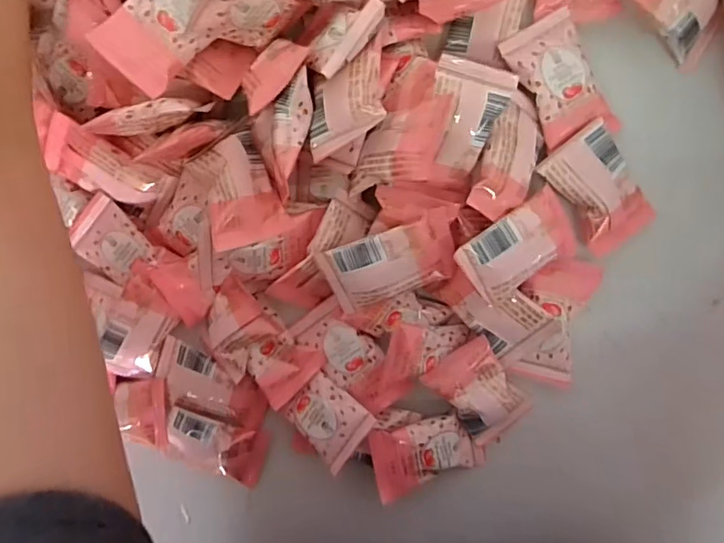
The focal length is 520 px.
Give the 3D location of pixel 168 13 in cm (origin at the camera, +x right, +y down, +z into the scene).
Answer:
(-9.2, -12.2, 24.1)

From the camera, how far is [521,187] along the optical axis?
0.264 m

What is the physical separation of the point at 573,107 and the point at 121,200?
0.818 feet

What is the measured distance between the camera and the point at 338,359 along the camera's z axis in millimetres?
295

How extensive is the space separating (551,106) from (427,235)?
0.305ft

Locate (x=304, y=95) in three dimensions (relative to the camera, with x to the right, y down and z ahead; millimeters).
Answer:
(-27, -83, 244)

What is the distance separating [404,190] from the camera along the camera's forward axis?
26.3 cm

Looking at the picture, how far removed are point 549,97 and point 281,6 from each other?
0.142 meters

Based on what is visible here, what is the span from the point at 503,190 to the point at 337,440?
0.524 feet

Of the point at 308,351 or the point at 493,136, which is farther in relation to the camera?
the point at 308,351

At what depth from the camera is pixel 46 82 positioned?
0.276 m

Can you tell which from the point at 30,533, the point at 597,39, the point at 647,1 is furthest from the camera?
the point at 597,39

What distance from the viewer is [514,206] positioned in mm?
266

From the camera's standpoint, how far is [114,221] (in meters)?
0.286

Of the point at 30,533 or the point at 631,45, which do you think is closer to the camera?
the point at 30,533

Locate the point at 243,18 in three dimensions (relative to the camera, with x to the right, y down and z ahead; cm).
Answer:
(-5.6, -12.0, 24.2)

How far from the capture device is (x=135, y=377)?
309 millimetres

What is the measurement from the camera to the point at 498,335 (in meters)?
0.288

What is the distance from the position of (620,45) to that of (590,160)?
0.219ft

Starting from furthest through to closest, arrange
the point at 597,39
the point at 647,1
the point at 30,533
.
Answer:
the point at 597,39 > the point at 647,1 > the point at 30,533

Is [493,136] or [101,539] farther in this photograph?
[493,136]

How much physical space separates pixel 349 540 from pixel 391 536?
0.026 metres

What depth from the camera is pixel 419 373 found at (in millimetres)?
278
